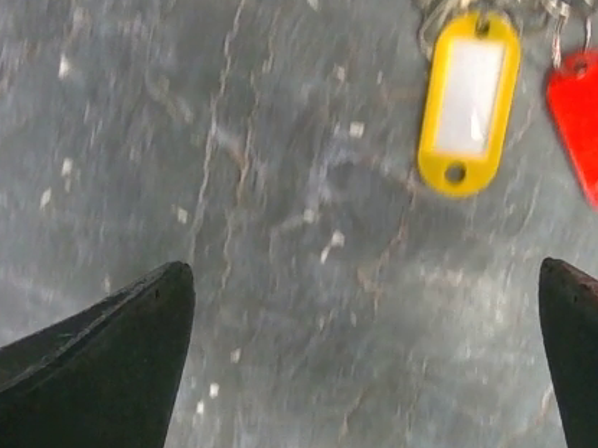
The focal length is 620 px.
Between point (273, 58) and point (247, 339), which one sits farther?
point (247, 339)

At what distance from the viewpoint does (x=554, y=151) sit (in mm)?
165

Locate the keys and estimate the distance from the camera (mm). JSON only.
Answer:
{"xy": [467, 101], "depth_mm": 157}

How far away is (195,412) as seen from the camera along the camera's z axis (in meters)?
0.196

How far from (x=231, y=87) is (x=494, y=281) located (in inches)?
3.64

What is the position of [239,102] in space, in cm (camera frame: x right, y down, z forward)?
(-1.5, -3.2, 16.5)

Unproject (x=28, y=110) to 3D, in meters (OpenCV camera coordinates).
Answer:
(-0.070, -0.030, 0.169)

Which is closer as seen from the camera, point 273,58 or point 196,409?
point 273,58

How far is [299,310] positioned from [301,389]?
2.6cm

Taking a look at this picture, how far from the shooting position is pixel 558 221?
6.73 inches

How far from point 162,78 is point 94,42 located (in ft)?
0.061

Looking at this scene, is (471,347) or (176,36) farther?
(471,347)

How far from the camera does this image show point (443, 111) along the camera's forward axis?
15.9 cm

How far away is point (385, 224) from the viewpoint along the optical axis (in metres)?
0.174

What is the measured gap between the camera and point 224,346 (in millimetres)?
189

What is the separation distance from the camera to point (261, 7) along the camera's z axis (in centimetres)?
15.7

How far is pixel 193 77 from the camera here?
0.164m

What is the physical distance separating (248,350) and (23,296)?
6.5 centimetres
